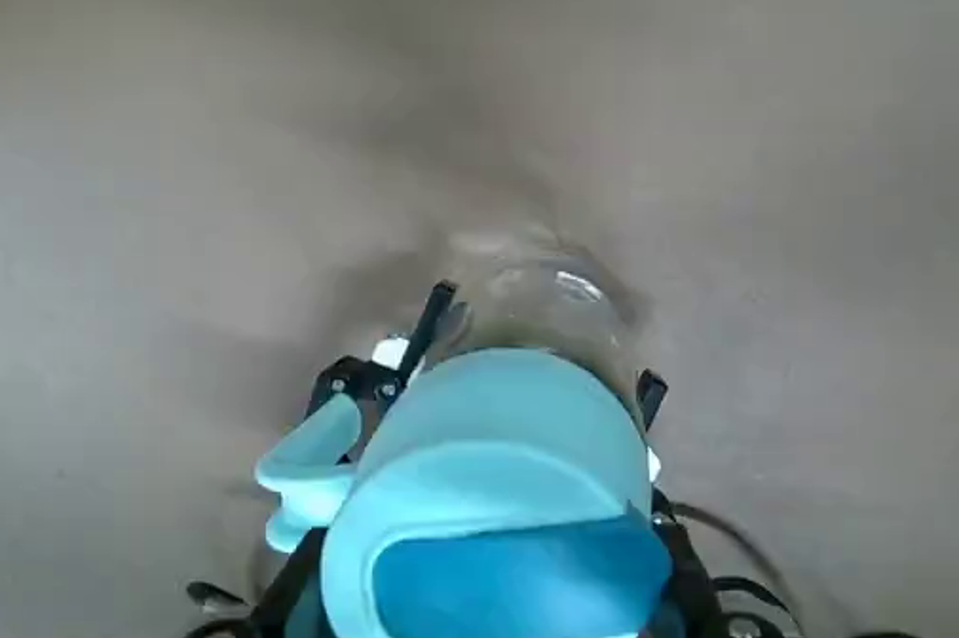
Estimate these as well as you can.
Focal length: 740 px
### What distance lies between the light-blue round lid seen at 500,456 and the tips of the gripper in cm? A rough figure will do. Digits only.
4

